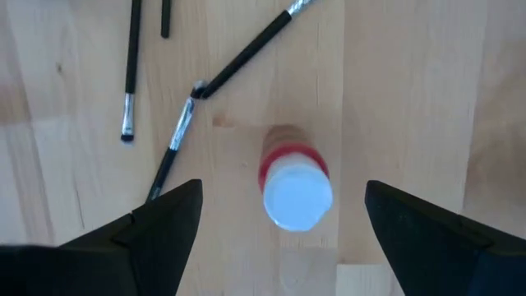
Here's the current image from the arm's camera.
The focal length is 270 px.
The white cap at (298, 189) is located 0.01 m from the end effector's fingertips.
